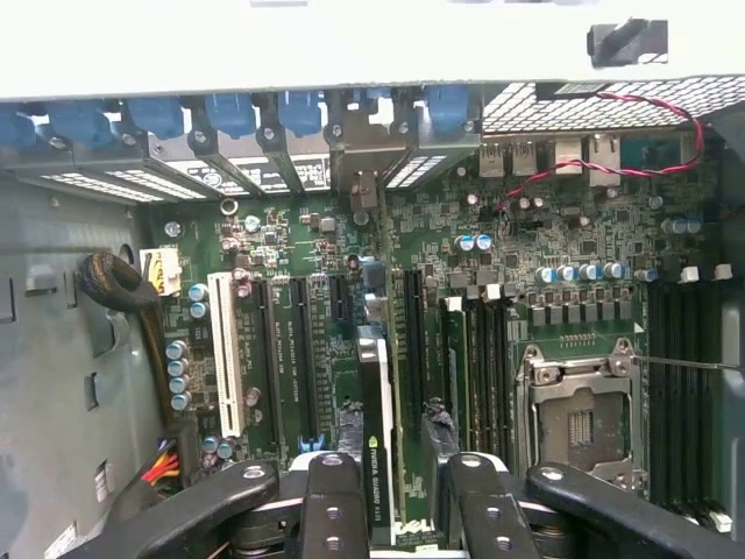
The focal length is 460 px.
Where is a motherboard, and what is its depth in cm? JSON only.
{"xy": [503, 302], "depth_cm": 24.8}
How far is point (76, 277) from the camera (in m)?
0.181
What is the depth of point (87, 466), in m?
0.181
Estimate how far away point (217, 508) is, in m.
0.085
